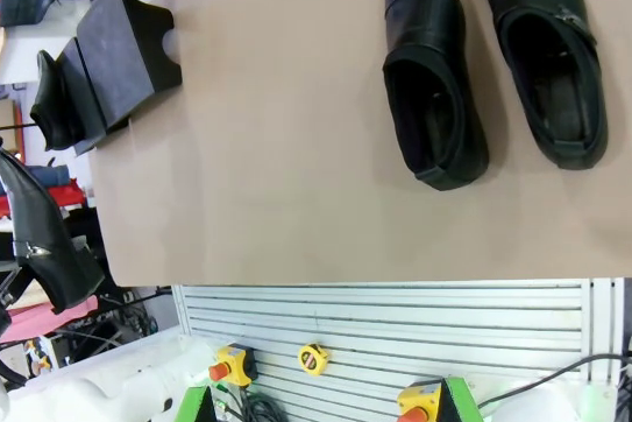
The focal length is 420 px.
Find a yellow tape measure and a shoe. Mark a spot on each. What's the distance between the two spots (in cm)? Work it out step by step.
Yellow tape measure: pixel (313, 358), depth ≈ 80.7 cm
Shoe: pixel (430, 96), depth ≈ 38.9 cm
Offset in the image plane ≈ 36.7 cm
Depth offset = 80.7 − 38.9 = 41.8 cm
Straight-line distance = √(offset in the image plane² + depth offset²) = √(36.7² + 41.8²) = 55.6 cm
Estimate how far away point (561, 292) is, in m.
0.50
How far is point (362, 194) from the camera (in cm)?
50.5
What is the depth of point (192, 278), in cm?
79.1
